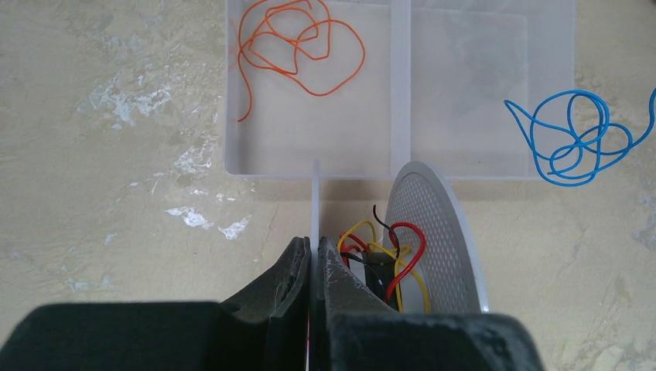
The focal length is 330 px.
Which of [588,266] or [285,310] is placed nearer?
[285,310]

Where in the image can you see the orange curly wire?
(298, 46)

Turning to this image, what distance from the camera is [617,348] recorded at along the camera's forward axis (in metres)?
0.346

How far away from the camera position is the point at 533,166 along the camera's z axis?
0.335 meters

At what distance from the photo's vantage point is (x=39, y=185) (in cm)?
28.4

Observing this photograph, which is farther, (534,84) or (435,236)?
(534,84)

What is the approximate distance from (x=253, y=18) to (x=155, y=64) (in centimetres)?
9.7

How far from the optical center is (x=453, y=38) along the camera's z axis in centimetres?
32.5

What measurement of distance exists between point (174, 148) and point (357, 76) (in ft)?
0.591

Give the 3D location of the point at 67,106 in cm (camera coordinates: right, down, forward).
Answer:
(-23.2, -7.2, 28.7)

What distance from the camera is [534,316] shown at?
1.102ft

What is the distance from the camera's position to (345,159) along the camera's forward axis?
31.3 centimetres

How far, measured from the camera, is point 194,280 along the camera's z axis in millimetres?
299

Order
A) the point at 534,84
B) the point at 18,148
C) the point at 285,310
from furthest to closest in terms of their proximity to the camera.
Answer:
1. the point at 534,84
2. the point at 18,148
3. the point at 285,310

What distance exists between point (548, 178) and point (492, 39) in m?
0.152

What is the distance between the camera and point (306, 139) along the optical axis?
1.012 ft

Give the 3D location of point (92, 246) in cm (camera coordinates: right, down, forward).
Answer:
(-21.1, 5.1, 28.9)
